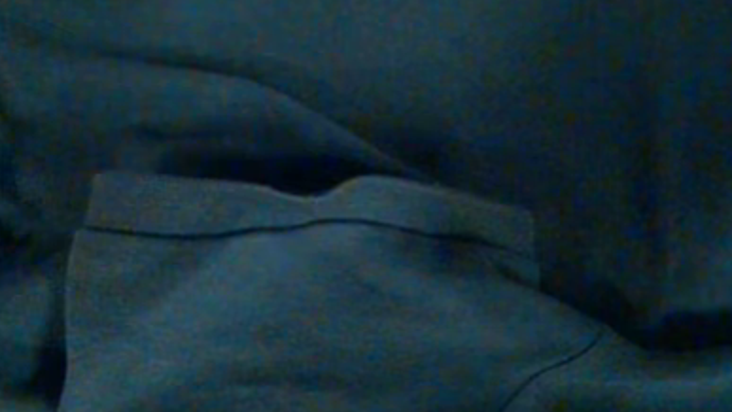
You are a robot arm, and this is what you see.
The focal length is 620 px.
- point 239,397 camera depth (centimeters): 17.4
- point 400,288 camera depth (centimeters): 19.0
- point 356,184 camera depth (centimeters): 18.6
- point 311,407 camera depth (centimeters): 18.1
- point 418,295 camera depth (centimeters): 19.1
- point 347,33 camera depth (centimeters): 23.2
